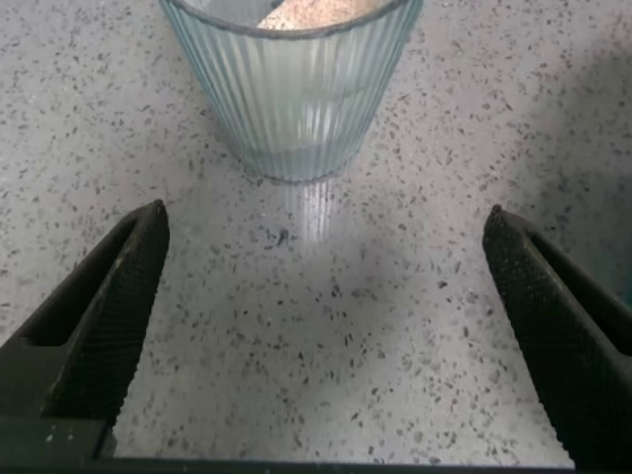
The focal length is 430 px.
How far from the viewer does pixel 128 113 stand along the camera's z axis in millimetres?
210

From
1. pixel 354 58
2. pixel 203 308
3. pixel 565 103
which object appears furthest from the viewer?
pixel 565 103

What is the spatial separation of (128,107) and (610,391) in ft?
0.721

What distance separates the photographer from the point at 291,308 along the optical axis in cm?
18.7

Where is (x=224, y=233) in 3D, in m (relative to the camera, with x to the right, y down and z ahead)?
(-0.043, -0.002, 0.195)

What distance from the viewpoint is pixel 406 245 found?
19.7cm

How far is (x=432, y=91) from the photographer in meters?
0.218

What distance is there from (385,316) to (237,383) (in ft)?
0.228

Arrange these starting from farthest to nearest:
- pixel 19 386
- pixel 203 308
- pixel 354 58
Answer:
pixel 203 308, pixel 354 58, pixel 19 386

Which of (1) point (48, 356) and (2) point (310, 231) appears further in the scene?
(2) point (310, 231)

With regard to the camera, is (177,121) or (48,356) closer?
(48,356)

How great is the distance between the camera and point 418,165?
0.680 feet

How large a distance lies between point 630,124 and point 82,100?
275 mm

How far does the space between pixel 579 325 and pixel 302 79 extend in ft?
0.286

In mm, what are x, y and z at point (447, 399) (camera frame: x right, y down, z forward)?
(54, 68, 180)

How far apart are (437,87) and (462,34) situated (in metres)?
0.035

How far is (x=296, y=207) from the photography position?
200mm

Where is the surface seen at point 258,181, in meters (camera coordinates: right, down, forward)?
(-0.028, -0.027, 0.203)

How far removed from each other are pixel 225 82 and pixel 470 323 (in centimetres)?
14.1

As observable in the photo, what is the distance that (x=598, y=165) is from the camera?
210 millimetres

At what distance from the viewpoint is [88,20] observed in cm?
22.4

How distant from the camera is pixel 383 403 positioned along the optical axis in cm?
17.9
